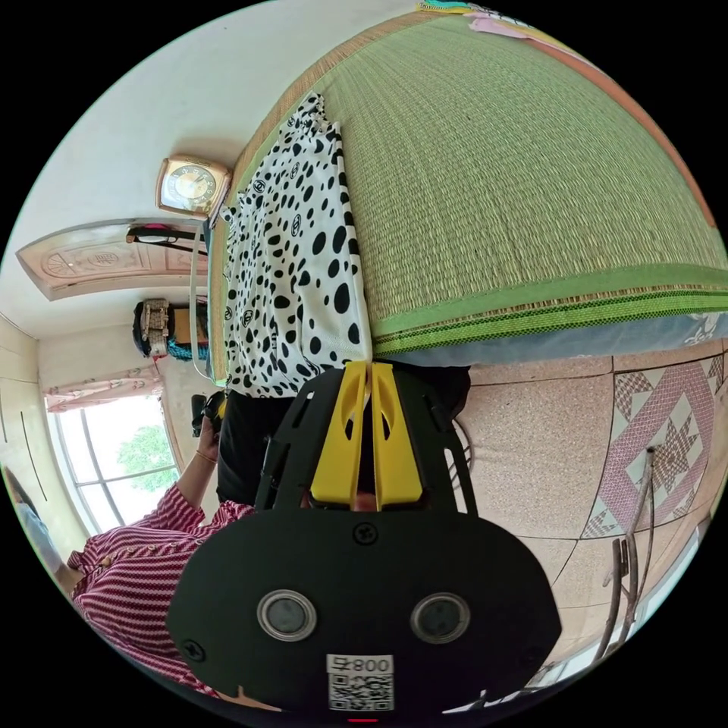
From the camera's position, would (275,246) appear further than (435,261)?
Yes

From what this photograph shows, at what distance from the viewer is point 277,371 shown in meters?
0.33

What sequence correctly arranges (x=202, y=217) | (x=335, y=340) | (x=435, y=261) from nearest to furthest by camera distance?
(x=435, y=261) → (x=335, y=340) → (x=202, y=217)

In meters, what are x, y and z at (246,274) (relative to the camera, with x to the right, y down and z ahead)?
(-0.309, -0.247, 0.469)

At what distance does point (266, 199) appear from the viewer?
366 millimetres

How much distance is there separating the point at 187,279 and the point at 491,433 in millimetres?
2566

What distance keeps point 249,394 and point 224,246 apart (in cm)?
64.8

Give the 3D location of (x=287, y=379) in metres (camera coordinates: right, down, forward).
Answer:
(-0.124, 0.014, 0.323)

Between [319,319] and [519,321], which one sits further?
[319,319]

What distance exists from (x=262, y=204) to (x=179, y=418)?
117.41 inches

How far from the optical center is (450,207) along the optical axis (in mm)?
135

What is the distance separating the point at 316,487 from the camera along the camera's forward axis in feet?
0.20

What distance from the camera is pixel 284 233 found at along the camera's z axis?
0.32m

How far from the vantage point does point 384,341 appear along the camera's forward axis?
189 millimetres

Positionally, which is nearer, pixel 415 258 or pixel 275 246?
pixel 415 258

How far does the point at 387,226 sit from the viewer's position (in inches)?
6.93

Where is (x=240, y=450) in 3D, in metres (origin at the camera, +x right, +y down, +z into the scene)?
(-0.267, 0.169, 0.390)

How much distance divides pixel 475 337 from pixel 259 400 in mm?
436

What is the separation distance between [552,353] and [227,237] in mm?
972

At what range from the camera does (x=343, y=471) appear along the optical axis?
6.6cm

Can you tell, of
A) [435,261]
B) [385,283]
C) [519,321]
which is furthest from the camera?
[385,283]

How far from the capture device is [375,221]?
0.605ft

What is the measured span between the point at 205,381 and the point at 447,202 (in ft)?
10.49
